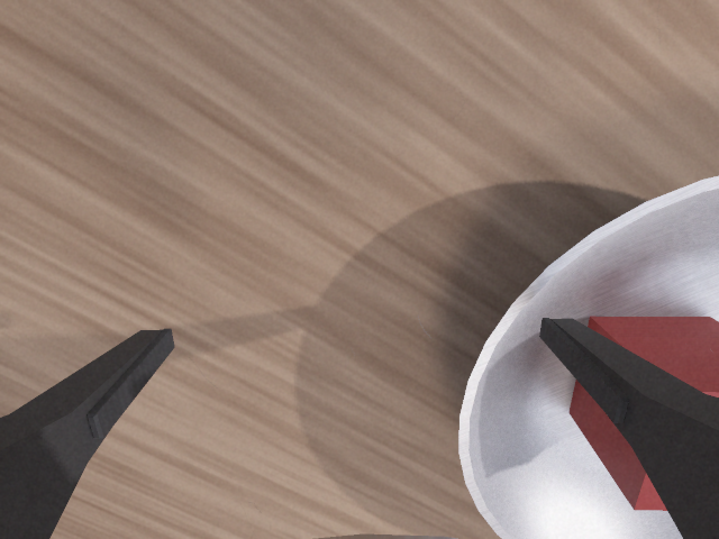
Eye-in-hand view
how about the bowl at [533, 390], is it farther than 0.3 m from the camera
no

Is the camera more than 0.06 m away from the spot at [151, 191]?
yes

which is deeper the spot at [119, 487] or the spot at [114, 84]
the spot at [119, 487]

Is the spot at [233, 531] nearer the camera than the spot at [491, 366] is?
no

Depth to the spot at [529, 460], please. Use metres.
~0.150 m

